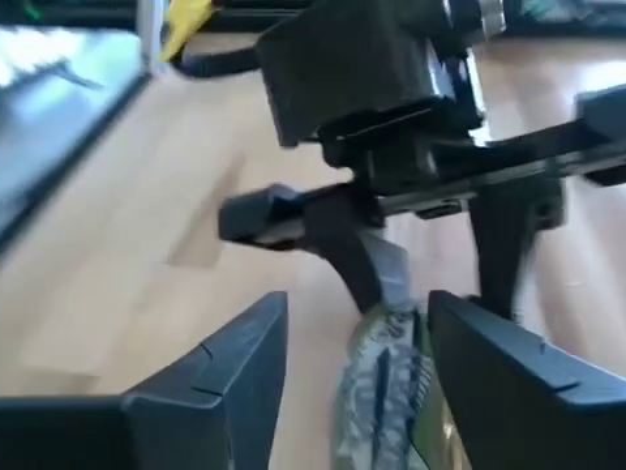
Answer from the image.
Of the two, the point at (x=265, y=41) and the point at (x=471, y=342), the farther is the point at (x=265, y=41).
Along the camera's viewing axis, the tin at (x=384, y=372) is 12 cm out.
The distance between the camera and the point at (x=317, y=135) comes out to 13 cm.
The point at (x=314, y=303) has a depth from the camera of 23 cm.
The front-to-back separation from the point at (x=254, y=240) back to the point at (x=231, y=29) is 31 cm.
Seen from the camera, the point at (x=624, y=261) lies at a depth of 24 cm.
